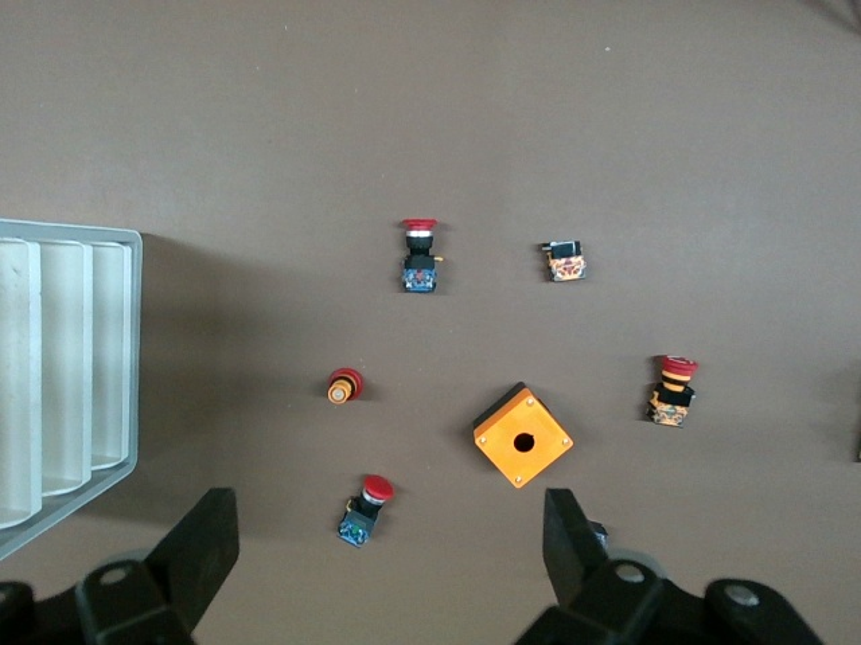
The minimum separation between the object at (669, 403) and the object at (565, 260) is 12.5 centimeters.
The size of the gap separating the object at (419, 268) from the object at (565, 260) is 10.9 centimeters.
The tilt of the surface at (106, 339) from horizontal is 79°.
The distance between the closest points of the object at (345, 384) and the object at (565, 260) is 23.7 centimeters.
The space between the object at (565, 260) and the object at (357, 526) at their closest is 29.6 centimeters.
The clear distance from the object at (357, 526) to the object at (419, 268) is 22.0 centimeters.
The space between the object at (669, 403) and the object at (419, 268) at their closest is 26.4 centimeters.
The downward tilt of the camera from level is 82°.
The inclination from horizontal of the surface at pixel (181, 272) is 0°.
